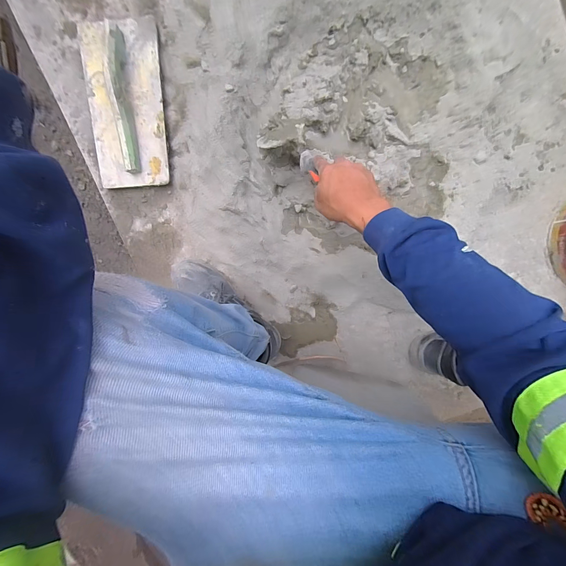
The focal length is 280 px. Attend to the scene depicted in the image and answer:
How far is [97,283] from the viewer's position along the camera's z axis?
0.666 ft

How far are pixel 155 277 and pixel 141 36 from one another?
49.6 cm

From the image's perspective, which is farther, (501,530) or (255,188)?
(255,188)

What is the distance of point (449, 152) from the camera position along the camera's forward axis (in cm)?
59.2

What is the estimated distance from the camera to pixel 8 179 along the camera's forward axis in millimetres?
110

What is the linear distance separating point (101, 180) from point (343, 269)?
56.1cm

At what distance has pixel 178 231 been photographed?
0.629 m

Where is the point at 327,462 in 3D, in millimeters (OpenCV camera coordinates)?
(35, 142, 219)

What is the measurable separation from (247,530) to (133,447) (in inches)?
4.35

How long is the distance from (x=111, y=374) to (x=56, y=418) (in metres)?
0.031

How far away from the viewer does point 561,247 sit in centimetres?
59.0

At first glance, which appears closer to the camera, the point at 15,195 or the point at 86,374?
the point at 15,195

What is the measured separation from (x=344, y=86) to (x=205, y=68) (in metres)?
0.290

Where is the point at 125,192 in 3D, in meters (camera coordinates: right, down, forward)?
(-0.348, -0.199, 0.614)

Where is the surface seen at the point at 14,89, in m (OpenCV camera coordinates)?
(-0.115, -0.083, 0.119)

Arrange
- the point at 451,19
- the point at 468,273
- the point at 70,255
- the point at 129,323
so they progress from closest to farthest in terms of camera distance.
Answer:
the point at 70,255
the point at 129,323
the point at 468,273
the point at 451,19

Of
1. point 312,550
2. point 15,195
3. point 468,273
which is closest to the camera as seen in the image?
point 15,195

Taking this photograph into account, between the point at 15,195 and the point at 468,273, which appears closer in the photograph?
the point at 15,195

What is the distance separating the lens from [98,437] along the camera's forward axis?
16.1 cm

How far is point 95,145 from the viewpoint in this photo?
1.939 ft

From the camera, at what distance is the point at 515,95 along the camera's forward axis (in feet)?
1.936

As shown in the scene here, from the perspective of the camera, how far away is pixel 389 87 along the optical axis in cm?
58.7

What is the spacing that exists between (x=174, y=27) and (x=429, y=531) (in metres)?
0.868
